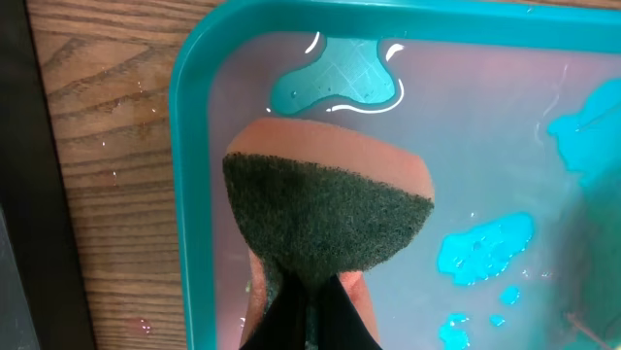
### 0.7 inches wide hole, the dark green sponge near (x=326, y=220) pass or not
no

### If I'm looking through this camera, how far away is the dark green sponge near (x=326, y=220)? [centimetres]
about 8.2 centimetres

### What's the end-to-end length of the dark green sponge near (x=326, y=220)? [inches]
about 1.9 inches

